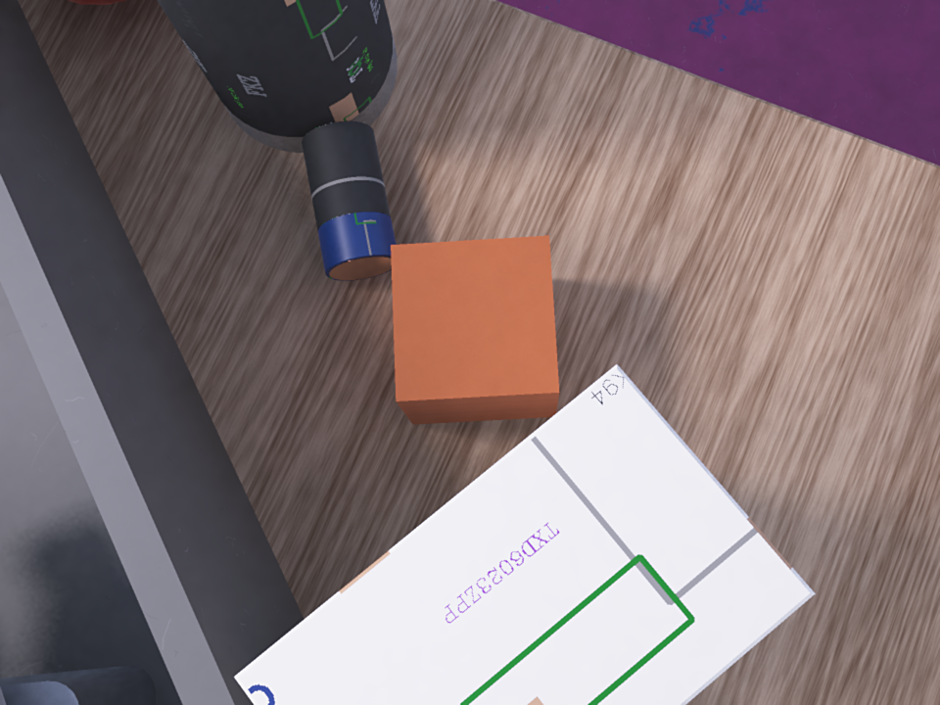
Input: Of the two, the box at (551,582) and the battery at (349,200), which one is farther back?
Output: the battery
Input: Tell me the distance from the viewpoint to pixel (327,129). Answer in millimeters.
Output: ~388 millimeters
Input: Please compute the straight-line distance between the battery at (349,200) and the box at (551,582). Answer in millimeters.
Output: ~198 millimeters
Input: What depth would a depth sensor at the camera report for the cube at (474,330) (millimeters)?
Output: ~346 millimeters
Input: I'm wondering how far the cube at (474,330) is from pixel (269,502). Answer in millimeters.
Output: ~101 millimeters
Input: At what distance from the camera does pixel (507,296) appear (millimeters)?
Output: ~348 millimeters
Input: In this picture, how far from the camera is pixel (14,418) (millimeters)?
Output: ~396 millimeters
